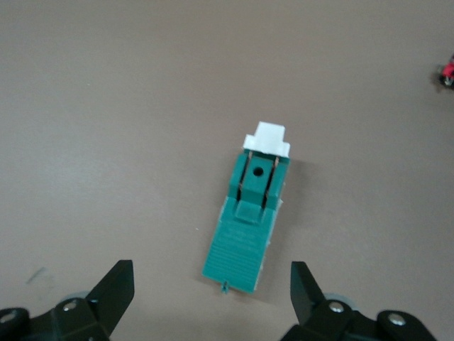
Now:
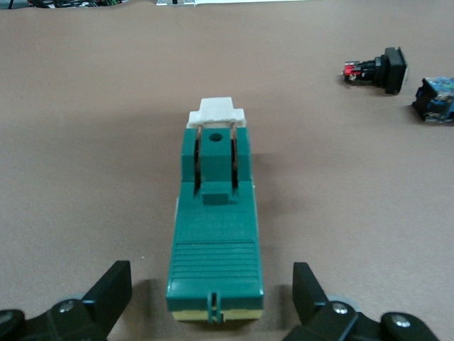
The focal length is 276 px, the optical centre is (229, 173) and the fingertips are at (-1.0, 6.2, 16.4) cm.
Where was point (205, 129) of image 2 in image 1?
[255, 156]
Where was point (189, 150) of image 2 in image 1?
[236, 179]
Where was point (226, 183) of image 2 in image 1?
[257, 206]
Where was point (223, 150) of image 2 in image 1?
[259, 187]
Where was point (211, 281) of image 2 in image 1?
[226, 275]
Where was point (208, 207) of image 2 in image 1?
[238, 223]
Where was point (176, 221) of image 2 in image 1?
[218, 225]
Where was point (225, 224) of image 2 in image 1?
[245, 239]
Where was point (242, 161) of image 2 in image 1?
[270, 198]
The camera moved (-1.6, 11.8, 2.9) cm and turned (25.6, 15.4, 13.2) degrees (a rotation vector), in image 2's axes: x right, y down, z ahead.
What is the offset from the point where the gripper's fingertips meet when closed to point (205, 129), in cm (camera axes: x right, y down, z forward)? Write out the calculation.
In image 1: (255, 156)
Lens distortion: small
Corrected for the turn = (255, 156) rotated by (-25.6, -15.4, -13.2) degrees = (189, 288)
Shift in y = 288 − 129 = 159 px
Pixels from centre = 288 − 173 = 115 px
Depth = (focal length × move down − pixels from centre × move ahead) ÷ shift = (276 × 11.8 − 115 × 2.9) ÷ 159 = (3256.8 − 333.5) ÷ 159 = 2923.3 ÷ 159 = 18.4 cm
Right of the camera = (x − centre x) × depth ÷ focal length = (205 − 229) × 18.4 ÷ 276 = -1.6 cm
Down from the camera = (y − centre y) × depth ÷ focal length = (129 − 173) × 18.4 ÷ 276 = -2.9 cm
From the fingertips = (right, down, depth) − fingertips = (-1.6, -2.9, 18.4) − (-1.0, 6.2, 16.4) = (-0.6, -9.1, 2.0) cm
Between the fingers? no
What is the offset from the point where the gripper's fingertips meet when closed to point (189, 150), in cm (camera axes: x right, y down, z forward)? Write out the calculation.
In image 1: (236, 179)
Lens distortion: small
Corrected for the turn = (236, 179) rotated by (-25.6, -15.4, -13.2) degrees = (173, 322)
Shift in y = 322 − 150 = 172 px
Pixels from centre = 322 − 173 = 149 px
Depth = (focal length × move down − pixels from centre × move ahead) ÷ shift = (276 × 11.8 − 149 × 2.9) ÷ 172 = (3256.8 − 432.1) ÷ 172 = 2824.7 ÷ 172 = 16.4 cm
Right of the camera = (x − centre x) × depth ÷ focal length = (189 − 229) × 16.4 ÷ 276 = -2.4 cm
Down from the camera = (y − centre y) × depth ÷ focal length = (150 − 173) × 16.4 ÷ 276 = -1.4 cm
From the fingertips = (right, down, depth) − fingertips = (-2.4, -1.4, 16.4) − (-1.0, 6.2, 16.4) = (-1.4, -7.6, 0.0) cm
Between the fingers? no
